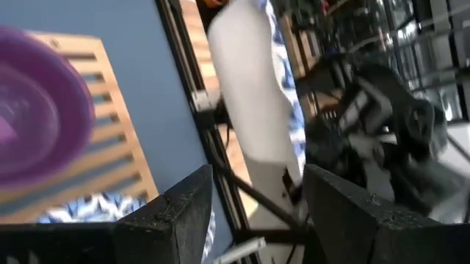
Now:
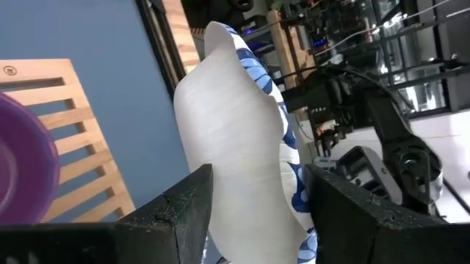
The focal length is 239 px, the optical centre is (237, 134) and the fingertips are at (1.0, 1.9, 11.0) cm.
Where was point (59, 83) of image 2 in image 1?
[92, 60]
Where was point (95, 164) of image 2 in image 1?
[118, 131]
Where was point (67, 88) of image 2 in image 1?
[98, 63]
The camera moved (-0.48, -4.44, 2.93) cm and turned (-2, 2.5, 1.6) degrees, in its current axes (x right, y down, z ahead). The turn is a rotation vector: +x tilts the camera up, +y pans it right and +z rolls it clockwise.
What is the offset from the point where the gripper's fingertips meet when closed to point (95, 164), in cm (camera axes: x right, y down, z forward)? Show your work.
In image 1: (118, 131)
Lens distortion: small
With the camera's turn undone = (118, 131) rotated by (2, -2.5, -1.6) degrees = (104, 126)
Shift in y = 126 - 164 = -38 px
Pixels from centre = 126 - 134 = -8 px
Depth = (focal length × move down - pixels from centre × move ahead) / shift = (239 × (-4.44) - (-8) × 2.93) / (-38) = (-1061.16 - (-23.44)) / (-38) = -1037.72 / (-38) = 27.3 cm
Right of the camera = (x - centre x) × depth / focal length = (95 - 237) × 27.3 / 239 = -16.2 cm
Down from the camera = (y - centre y) × depth / focal length = (164 - 134) × 27.3 / 239 = 3.4 cm
From the fingertips = (right, down, depth) - fingertips = (-16.2, 3.4, 27.3) - (1.0, 1.9, 11.0) = (-17.2, 1.5, 16.3) cm
Is that point where the fingertips would close? no
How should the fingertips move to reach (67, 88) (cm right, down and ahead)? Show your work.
In image 1: (98, 63)
Lens distortion: small
With the camera's turn undone = (98, 63) rotated by (2, -2.5, -1.6) degrees = (80, 56)
Shift in y = 56 - 88 = -32 px
Pixels from centre = 56 - 134 = -78 px
Depth = (focal length × move down - pixels from centre × move ahead) / shift = (239 × (-4.44) - (-78) × 2.93) / (-32) = (-1061.16 - (-228.54)) / (-32) = -832.62 / (-32) = 26.0 cm
Right of the camera ≈ -18.7 cm
Down from the camera ≈ -5.1 cm
From the fingertips = (right, down, depth) - fingertips = (-18.7, -5.1, 26.0) - (1.0, 1.9, 11.0) = (-19.7, -7.0, 15.0) cm
Is that point where the fingertips would close? no
